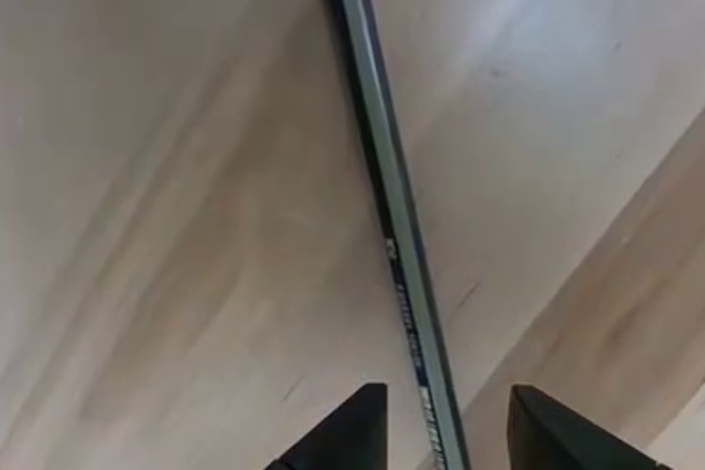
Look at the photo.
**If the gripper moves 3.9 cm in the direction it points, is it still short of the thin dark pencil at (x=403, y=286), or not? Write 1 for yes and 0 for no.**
0

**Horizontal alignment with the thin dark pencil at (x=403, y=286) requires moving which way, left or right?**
Left.

